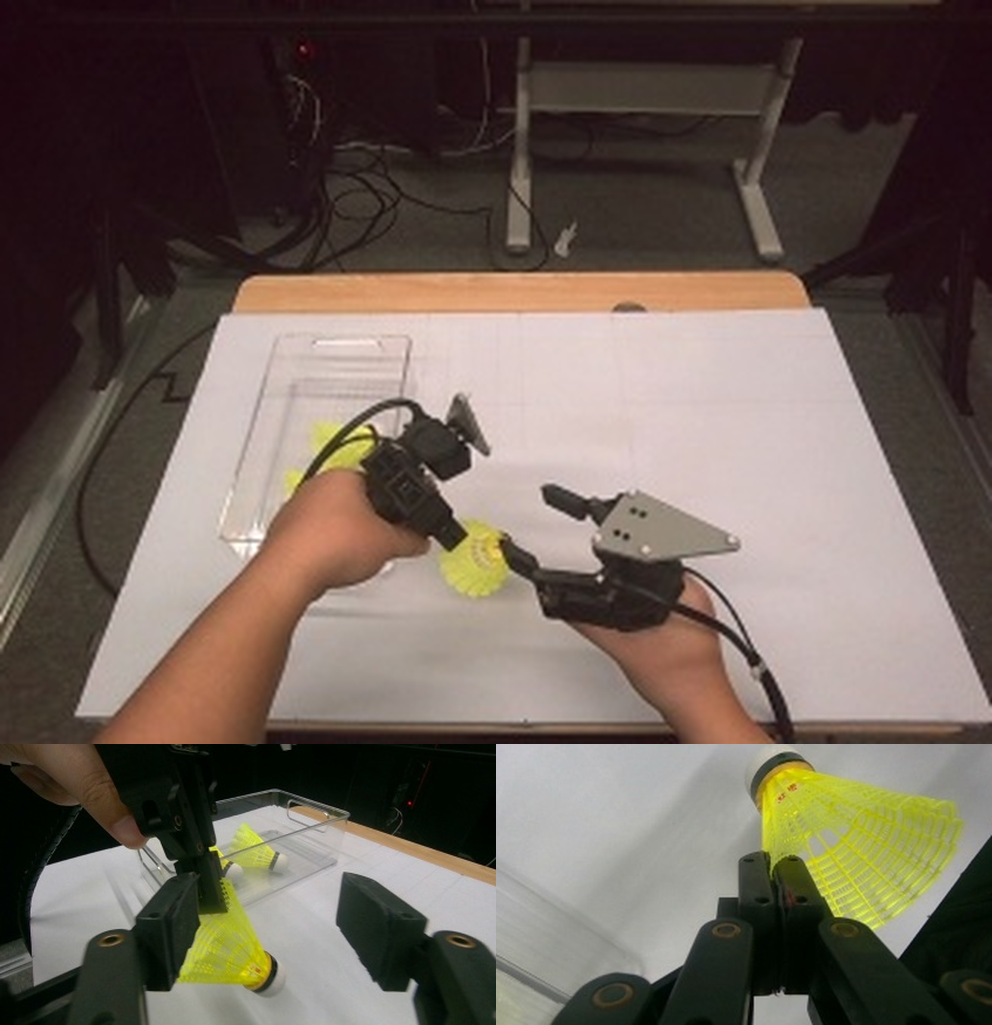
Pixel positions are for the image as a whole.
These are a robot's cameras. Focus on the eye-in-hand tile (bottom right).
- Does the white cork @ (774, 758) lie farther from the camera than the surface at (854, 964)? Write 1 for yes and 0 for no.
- 1
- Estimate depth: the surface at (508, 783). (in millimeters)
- Approximately 160 mm
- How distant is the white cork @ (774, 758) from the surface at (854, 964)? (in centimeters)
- Approximately 7.9 cm
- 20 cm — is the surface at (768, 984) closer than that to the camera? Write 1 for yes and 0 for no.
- 1
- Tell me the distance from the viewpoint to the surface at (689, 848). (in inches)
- Approximately 7.1 in
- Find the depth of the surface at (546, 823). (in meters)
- Approximately 0.165 m
